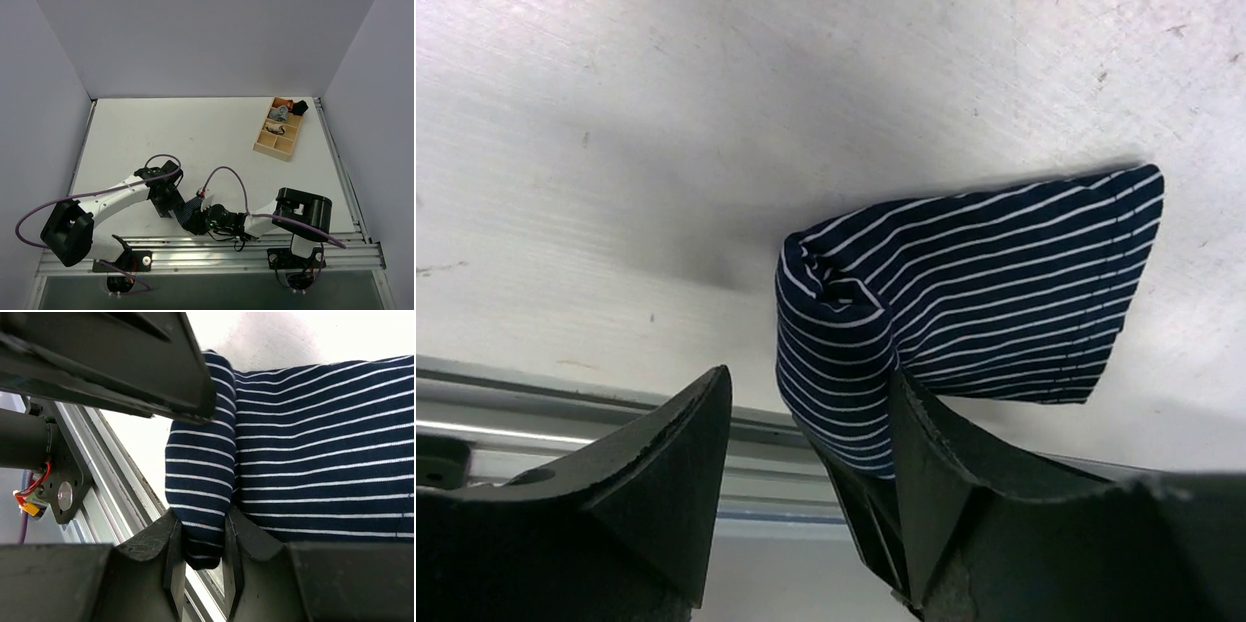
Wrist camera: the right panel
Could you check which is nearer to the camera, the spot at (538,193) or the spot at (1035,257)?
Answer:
The spot at (538,193).
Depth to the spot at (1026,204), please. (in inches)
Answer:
6.4 inches.
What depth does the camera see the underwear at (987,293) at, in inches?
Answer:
7.1 inches.
